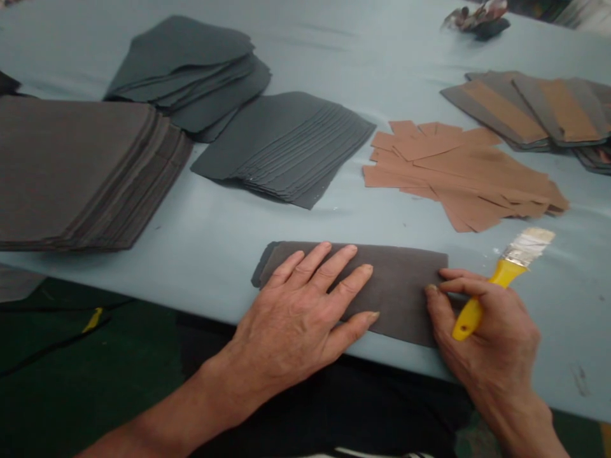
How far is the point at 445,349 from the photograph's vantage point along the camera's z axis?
171 mm

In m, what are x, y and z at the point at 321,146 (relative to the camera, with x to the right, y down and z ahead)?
(0.024, -0.152, 0.282)

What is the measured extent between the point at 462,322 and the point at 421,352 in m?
0.06

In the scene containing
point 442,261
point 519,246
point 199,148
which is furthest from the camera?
point 199,148

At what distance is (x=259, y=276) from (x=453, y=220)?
0.27 m

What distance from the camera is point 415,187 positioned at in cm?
27.9

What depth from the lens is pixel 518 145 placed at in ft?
1.05

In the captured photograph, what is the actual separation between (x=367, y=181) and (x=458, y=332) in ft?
0.82

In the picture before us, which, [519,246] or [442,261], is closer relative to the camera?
[519,246]

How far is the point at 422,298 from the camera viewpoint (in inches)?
8.39

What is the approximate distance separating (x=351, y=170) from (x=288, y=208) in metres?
0.12

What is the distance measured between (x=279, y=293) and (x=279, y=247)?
6.9cm

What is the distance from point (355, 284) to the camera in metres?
0.19

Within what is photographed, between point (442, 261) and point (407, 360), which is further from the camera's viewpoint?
point (442, 261)

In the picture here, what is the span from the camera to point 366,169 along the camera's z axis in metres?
0.29

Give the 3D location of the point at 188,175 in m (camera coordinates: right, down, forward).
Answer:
(-0.150, -0.093, 0.284)

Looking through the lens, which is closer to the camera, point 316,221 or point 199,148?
point 316,221

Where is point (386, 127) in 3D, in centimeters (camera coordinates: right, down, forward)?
(13.7, -22.8, 33.2)

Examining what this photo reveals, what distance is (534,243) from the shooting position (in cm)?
17.2

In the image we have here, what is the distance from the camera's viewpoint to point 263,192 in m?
0.26

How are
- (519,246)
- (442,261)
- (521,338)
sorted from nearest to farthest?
(521,338) < (519,246) < (442,261)

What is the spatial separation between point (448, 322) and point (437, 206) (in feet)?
0.64

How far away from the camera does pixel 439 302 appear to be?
0.19m
